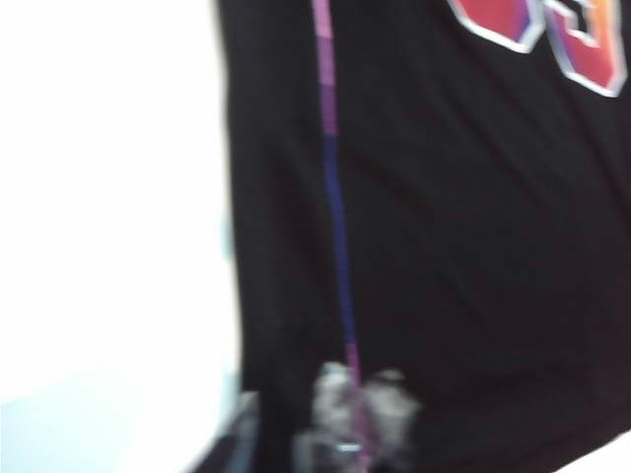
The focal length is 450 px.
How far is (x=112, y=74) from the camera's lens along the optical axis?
130 millimetres

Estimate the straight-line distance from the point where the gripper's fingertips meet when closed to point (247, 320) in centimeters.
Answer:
5.6

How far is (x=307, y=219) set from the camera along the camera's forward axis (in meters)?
0.163

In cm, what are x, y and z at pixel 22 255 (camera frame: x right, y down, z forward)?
(-7.6, 0.5, 11.3)

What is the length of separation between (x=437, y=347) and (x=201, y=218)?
4.69 inches

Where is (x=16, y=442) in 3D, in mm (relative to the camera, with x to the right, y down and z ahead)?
(-75, 50, 109)

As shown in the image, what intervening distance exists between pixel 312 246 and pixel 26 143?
3.60 inches

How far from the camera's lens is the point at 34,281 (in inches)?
4.48

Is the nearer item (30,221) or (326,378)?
(30,221)

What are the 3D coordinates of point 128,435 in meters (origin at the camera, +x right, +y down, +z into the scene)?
(-0.054, 0.054, 0.124)

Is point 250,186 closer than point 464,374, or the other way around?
point 250,186

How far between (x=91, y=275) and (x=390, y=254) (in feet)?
0.366

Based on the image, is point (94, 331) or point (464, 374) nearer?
point (94, 331)

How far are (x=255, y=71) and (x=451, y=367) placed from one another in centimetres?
15.0

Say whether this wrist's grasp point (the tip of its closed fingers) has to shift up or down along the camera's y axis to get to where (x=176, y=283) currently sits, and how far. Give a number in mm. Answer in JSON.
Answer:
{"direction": "up", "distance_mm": 24}

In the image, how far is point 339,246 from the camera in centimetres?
17.0

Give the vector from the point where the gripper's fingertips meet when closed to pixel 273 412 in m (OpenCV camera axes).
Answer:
(-0.008, 0.023, 0.060)

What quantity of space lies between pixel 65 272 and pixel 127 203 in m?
0.025

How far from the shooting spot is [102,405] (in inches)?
4.74

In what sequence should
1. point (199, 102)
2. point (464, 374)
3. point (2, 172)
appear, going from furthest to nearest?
point (464, 374), point (199, 102), point (2, 172)

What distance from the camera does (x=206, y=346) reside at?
0.138m

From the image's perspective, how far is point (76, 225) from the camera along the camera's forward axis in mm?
121

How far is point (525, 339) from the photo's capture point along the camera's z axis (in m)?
0.239

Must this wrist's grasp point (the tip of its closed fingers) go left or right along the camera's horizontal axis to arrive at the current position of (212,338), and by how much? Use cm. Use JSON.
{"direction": "left", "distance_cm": 2.5}

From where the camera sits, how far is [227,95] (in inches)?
5.91

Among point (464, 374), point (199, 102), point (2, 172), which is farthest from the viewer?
point (464, 374)

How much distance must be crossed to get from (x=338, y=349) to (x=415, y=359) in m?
0.041
